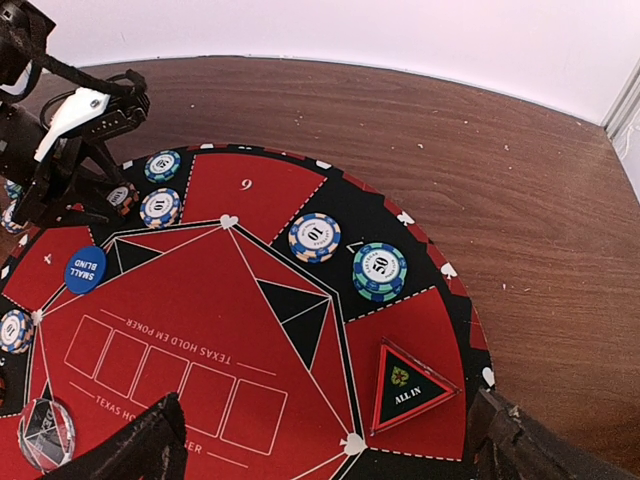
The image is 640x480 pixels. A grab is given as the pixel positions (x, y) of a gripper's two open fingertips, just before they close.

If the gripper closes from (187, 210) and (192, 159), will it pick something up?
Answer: No

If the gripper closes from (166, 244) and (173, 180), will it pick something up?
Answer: Yes

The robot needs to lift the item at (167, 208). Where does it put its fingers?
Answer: [[135, 228], [189, 194]]

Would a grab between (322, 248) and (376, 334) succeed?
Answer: No

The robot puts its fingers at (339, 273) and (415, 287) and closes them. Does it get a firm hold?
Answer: Yes

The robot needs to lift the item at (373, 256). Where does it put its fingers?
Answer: [[339, 261], [417, 288]]

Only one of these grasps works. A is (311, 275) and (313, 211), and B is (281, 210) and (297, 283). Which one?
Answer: A

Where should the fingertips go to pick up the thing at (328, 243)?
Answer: [[276, 241], [352, 240]]

